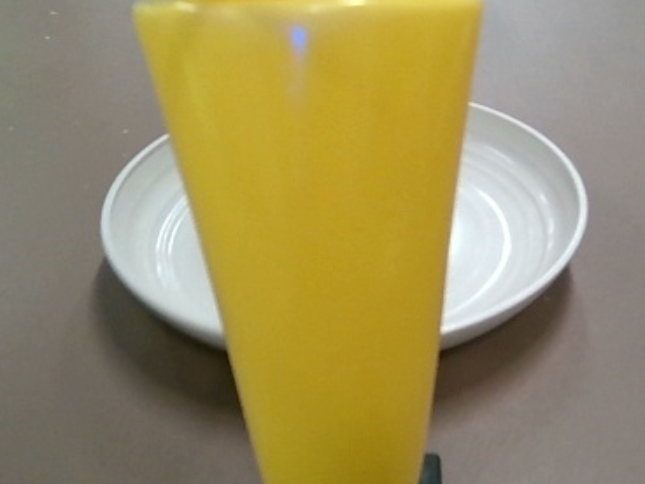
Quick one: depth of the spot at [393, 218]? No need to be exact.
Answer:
The spot at [393, 218] sits about 8 centimeters away.
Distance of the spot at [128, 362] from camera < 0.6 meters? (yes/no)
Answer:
Yes.
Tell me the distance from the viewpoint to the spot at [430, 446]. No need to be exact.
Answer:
Somewhere near 21 centimeters.
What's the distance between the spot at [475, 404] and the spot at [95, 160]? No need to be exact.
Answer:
I get 25 centimeters.
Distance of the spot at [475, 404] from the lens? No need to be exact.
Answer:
The spot at [475, 404] sits about 22 centimeters away.
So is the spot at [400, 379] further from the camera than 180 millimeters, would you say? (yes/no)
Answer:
No.
